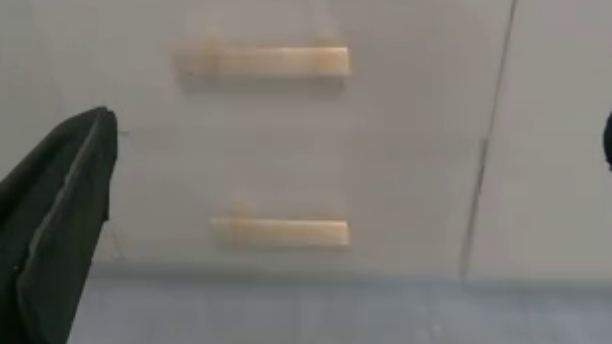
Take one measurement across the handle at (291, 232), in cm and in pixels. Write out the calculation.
Real size ≈ 13.9 cm
Edge pixels: (213, 232), (348, 232)
Apparent size = 348 - 213 = 135 px
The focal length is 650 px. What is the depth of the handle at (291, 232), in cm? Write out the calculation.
Distance = focal length * real size / apparent size = 650 * 13.9 / 135 = 66.9 cm
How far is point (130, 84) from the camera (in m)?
0.55
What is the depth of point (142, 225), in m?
0.68
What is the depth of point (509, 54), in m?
0.50
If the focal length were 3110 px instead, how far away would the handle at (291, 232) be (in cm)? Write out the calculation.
Distance = focal length * real size / apparent size = 3110 * 13.9 / 135 = 320.2 cm
